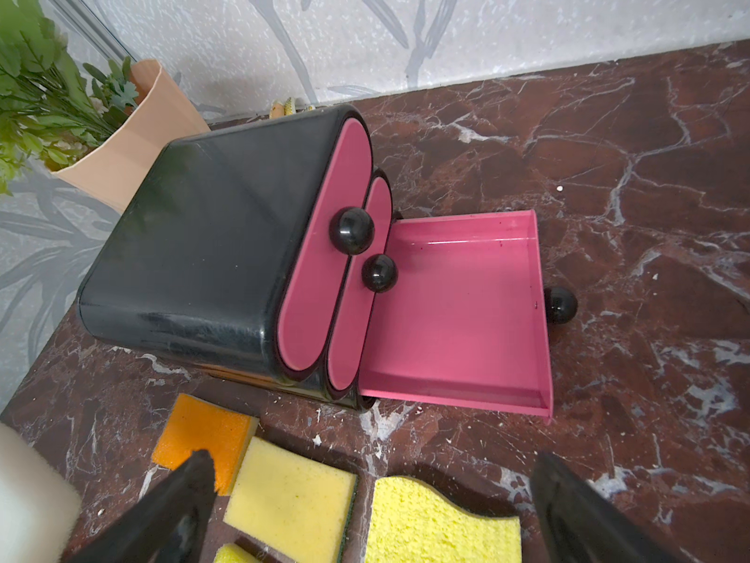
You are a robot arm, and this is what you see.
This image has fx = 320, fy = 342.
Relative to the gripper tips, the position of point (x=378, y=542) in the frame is lower.
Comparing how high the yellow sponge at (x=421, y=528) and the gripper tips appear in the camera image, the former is lower.
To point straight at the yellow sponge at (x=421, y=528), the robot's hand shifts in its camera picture down.
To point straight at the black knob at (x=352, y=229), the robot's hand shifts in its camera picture up.
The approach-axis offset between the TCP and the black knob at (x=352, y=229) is 13 centimetres.
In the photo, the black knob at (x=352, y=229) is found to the left of the gripper.
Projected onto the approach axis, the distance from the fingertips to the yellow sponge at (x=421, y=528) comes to 7 centimetres.
